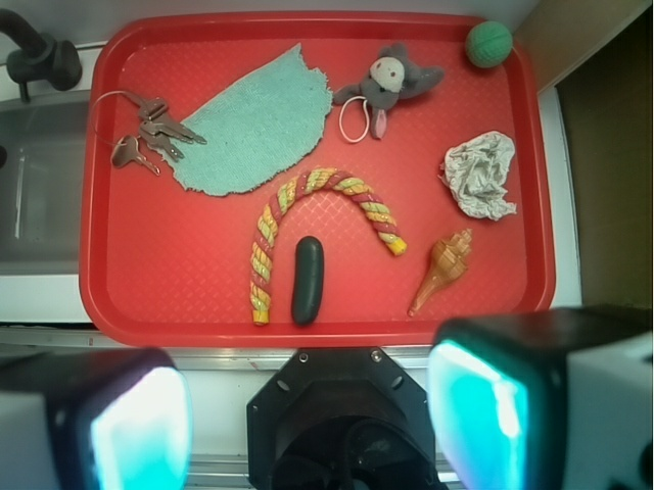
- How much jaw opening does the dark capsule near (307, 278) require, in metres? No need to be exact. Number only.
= 0.02
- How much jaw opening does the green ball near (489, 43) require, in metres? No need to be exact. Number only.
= 0.04
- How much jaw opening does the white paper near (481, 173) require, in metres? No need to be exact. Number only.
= 0.06
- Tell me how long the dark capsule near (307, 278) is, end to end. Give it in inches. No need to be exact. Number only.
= 3
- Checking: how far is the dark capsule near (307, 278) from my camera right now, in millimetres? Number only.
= 286
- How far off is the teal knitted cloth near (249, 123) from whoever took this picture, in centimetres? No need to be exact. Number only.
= 31
